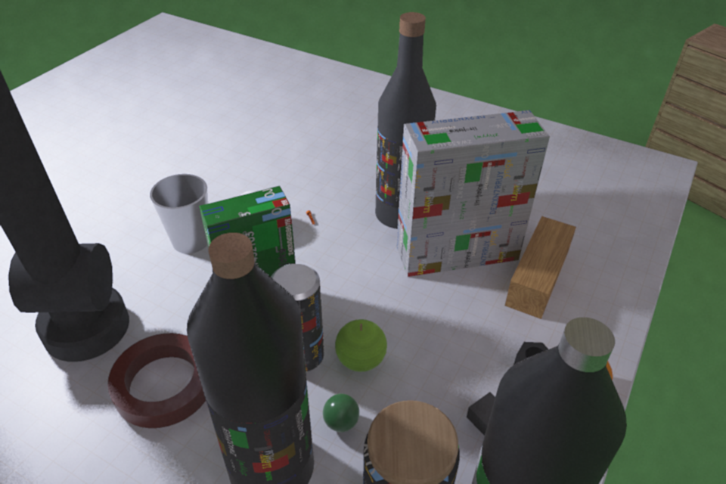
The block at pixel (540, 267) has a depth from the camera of 0.79 meters.
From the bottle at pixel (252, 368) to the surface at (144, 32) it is 1.15 meters.
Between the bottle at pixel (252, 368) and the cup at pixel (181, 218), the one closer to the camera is the bottle.
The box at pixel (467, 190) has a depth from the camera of 0.76 meters.
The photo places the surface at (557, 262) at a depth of 0.80 meters.
